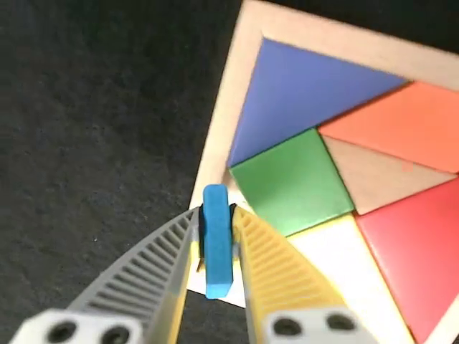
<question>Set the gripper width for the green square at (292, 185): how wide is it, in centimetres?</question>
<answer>3 cm</answer>
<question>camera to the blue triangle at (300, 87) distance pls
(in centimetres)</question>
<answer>11 cm</answer>
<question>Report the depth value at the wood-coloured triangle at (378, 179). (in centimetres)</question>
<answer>12 cm</answer>
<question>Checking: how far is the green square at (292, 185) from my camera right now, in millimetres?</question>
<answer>122 mm</answer>
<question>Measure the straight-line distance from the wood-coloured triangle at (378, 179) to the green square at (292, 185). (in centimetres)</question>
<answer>3 cm</answer>
